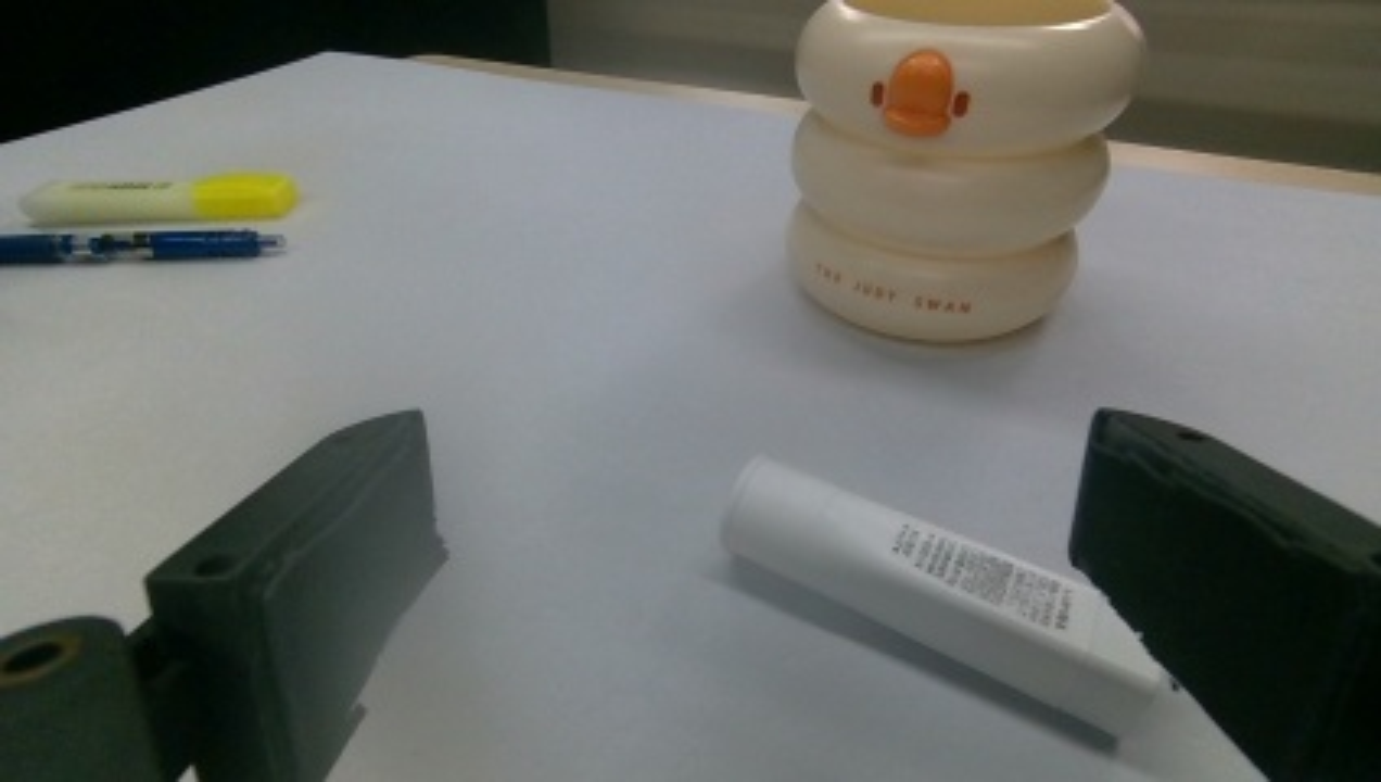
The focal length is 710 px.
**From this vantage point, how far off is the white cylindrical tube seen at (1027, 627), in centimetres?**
Around 13.5 centimetres.

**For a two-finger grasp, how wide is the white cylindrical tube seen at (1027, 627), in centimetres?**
Probably around 2.2 centimetres.

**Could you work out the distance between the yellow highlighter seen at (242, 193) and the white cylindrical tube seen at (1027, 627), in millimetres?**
Around 368 millimetres, point to point.

